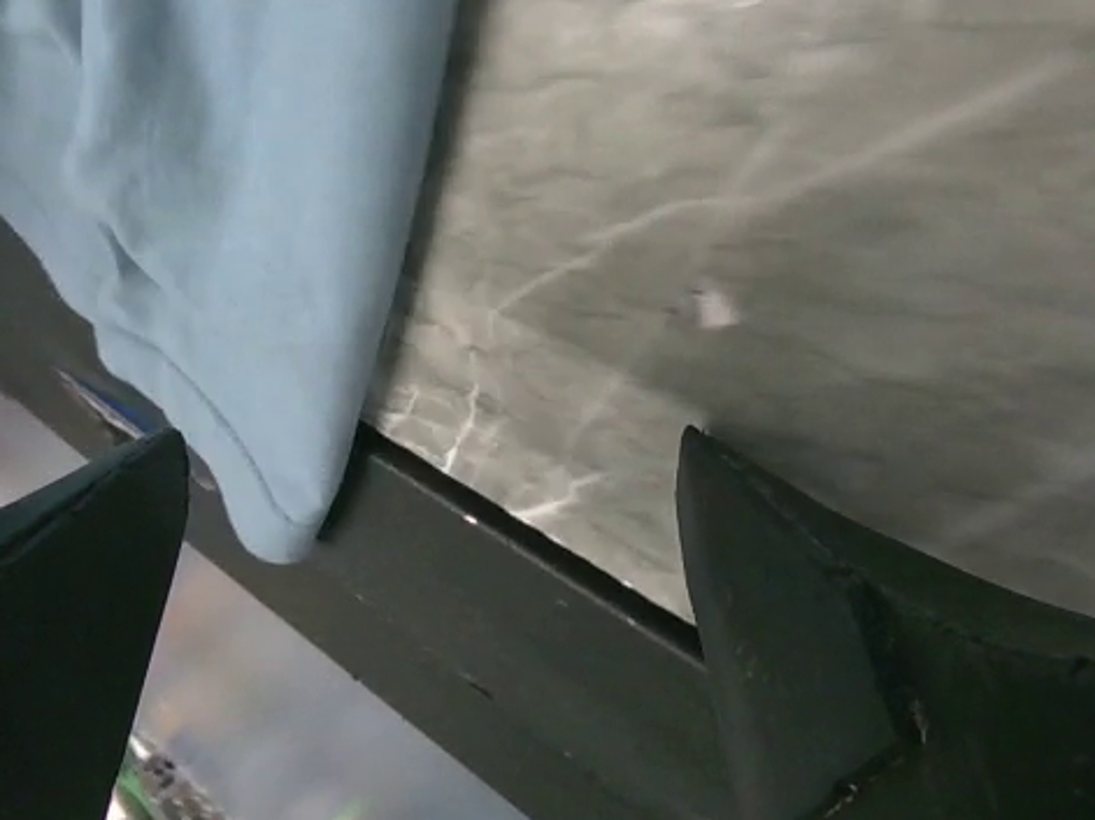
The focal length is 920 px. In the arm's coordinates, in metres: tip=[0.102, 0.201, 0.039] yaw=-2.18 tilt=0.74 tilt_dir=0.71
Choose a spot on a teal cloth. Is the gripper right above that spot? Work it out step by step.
Teal cloth: at (159, 5)
Where the gripper would land: (542, 360)
Gap right in the picture ≈ -0.095 m
Gap up in the picture ≈ 0.043 m
Picture right, in the arm's axes = (cos(yaw), sin(yaw)) = (cos(-2.18), sin(-2.18)) = (-0.572, -0.820)
Picture up, in the arm's axes = (-sin(yaw), cos(yaw)) = (0.820, -0.572)
Move = gap right * picture right + gap up * picture up = -0.095 * (-0.572, -0.820) + 0.043 * (0.820, -0.572) = (0.090, 0.053) m
New position = tip + move = (0.102, 0.201) + (0.090, 0.053) = (0.192, 0.254) m
Distance to move = sqrt(0.090^2 + 0.053^2) = 0.104 m
Lined up (within 0.02 m)? 0.104 >= 0.02, so no
